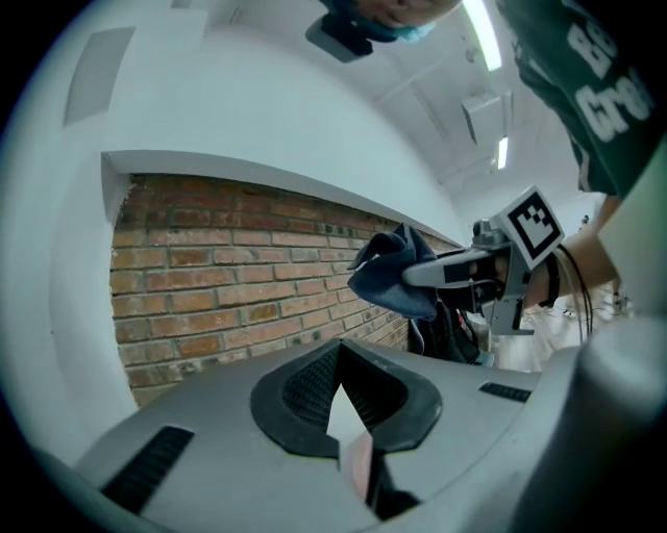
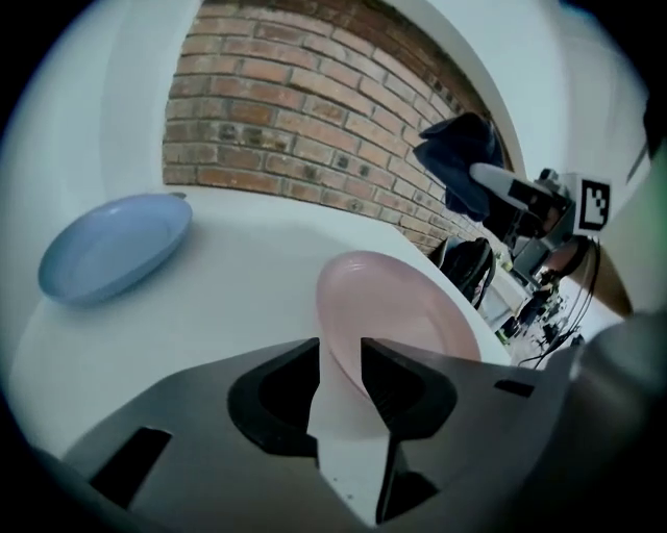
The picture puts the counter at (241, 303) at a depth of 165 millimeters.
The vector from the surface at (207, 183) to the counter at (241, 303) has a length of 392 millimeters.
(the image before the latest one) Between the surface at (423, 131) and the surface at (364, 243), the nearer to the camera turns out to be the surface at (364, 243).
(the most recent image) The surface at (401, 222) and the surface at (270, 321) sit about 662 millimeters from each other.
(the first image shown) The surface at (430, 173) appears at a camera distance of 2321 millimeters.
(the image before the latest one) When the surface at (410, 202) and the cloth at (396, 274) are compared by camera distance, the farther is the surface at (410, 202).
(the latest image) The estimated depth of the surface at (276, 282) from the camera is 208 millimeters.
